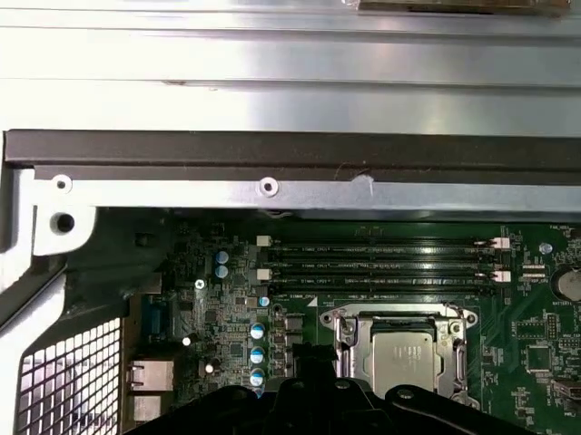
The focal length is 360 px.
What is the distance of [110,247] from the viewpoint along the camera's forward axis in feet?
0.412

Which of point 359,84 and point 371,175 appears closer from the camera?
point 371,175

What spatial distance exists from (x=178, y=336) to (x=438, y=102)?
25.1 cm

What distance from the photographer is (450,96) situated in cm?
27.2

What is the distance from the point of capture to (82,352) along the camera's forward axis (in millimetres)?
157

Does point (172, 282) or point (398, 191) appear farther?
point (172, 282)

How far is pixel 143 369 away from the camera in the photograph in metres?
0.199

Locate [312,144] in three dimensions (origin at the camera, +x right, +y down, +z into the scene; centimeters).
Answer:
(0.5, -1.9, 8.7)

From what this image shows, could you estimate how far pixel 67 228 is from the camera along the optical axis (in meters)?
0.090

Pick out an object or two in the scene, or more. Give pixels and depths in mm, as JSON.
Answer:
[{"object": "cpu cover", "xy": [347, 338], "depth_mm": 227}]

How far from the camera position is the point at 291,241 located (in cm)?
23.3

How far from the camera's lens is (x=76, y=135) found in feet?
0.282

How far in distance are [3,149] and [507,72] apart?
31.7cm

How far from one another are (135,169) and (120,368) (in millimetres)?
150

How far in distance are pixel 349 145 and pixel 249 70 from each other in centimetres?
21.3

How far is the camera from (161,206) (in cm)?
8.7

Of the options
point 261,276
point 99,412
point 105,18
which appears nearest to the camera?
point 99,412

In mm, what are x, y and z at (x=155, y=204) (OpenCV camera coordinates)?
(-33, -4, 87)
